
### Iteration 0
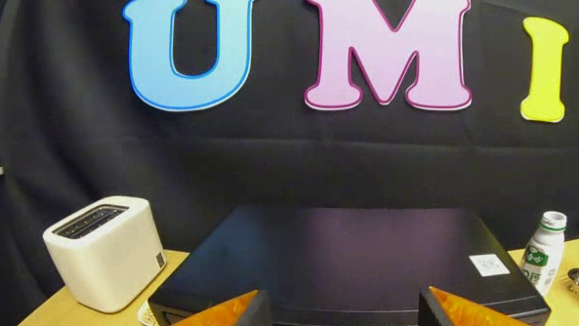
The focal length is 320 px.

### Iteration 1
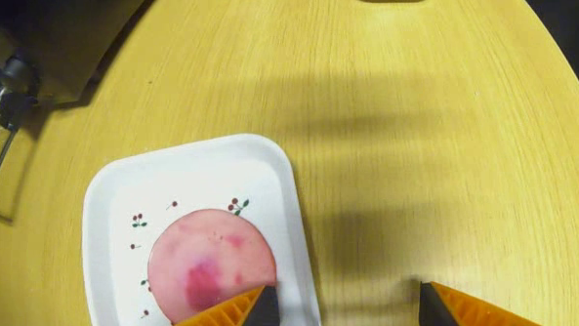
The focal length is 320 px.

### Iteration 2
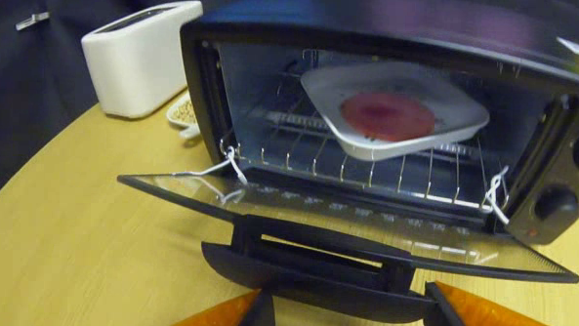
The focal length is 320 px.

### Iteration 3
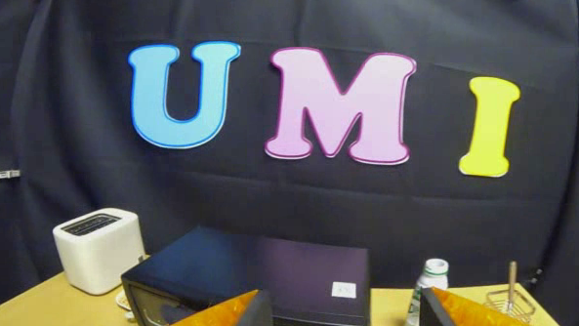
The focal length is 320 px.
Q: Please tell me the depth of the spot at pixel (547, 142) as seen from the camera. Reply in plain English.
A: I'd say 0.797 m.
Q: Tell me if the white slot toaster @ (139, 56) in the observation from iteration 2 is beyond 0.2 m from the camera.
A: yes
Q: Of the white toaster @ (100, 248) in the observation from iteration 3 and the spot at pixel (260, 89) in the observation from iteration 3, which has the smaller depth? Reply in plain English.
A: The white toaster @ (100, 248) in the observation from iteration 3 is closer to the camera.
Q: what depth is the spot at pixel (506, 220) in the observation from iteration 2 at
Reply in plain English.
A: Estimated at 0.216 m.
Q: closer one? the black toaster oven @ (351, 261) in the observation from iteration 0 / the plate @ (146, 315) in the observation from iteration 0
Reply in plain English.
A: The black toaster oven, I think.
